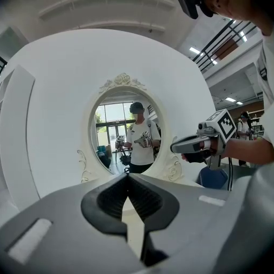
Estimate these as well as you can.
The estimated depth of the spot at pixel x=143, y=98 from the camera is 52 cm.
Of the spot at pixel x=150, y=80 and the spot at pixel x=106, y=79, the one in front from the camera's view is the spot at pixel x=106, y=79.
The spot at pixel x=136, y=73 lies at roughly 47 cm from the camera.
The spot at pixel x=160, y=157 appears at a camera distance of 51 cm.
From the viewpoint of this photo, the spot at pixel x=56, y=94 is 35 cm away.
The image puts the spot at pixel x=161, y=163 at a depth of 50 cm.
